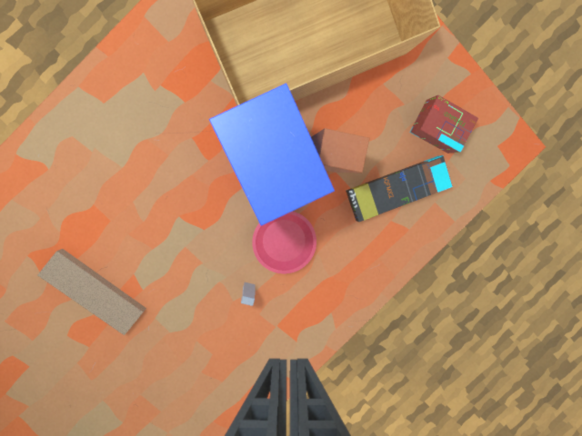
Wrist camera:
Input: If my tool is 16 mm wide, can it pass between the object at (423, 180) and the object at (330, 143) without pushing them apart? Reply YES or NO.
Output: YES.
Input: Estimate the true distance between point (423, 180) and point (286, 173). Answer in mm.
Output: 270
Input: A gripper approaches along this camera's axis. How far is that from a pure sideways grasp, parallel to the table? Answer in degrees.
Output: 81
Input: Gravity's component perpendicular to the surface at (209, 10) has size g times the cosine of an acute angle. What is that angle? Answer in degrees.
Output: 90
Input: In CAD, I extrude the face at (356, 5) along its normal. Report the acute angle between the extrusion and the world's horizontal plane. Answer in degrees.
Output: 90
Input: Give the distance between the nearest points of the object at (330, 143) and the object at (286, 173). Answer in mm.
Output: 5
